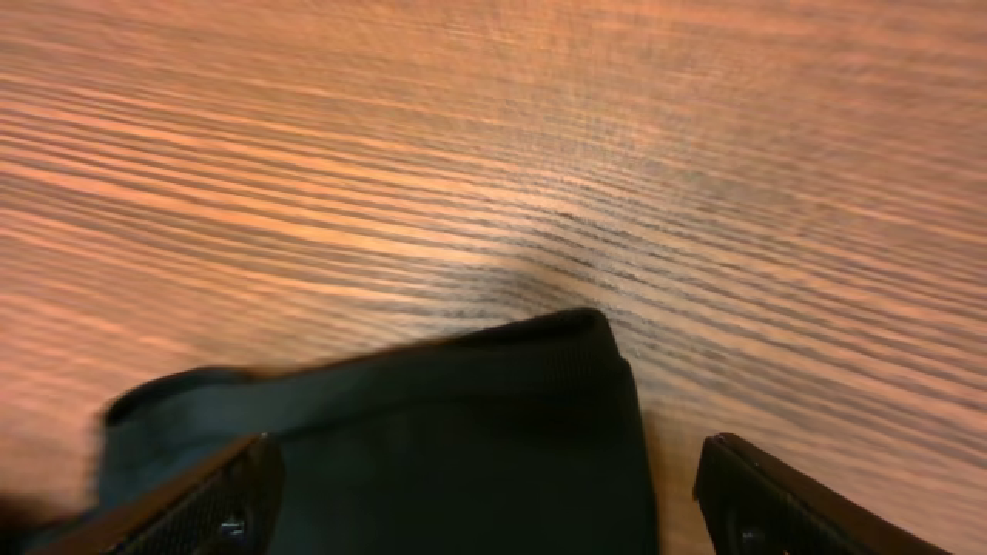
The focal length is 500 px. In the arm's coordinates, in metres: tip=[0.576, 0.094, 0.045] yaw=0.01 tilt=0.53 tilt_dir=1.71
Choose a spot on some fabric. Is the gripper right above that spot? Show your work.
Fabric: at (460, 441)
Going straight down, the gripper lands at: (501, 416)
Error right in the picture ~ -0.012 m
Error up in the picture ~ -0.007 m
Picture right, in the arm's axes = (cos(yaw), sin(yaw)) = (cos(0.01), sin(0.01)) = (1.000, 0.010)
Picture up, in the arm's axes = (-sin(yaw), cos(yaw)) = (-0.010, 1.000)
Move = error right * picture right + error up * picture up = -0.012 * (1.000, 0.010) + (-0.007) * (-0.010, 1.000) = (-0.012, -0.007) m
New position = tip + move = (0.576, 0.094) + (-0.012, -0.007) = (0.564, 0.087) m
Length of the move = sqrt((-0.012)**2 + (-0.007)**2) = 0.014 m
Lined up (within 0.02 m)? 0.014 < 0.02, so yes
